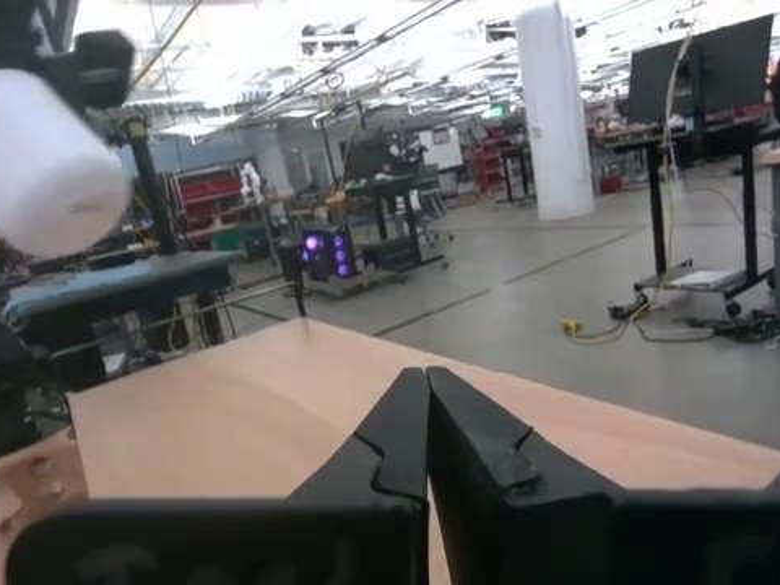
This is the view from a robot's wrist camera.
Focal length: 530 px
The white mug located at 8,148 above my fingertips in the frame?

yes

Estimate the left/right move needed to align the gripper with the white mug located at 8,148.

9.0 inches to the left

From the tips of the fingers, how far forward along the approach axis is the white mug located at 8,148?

9.1 inches

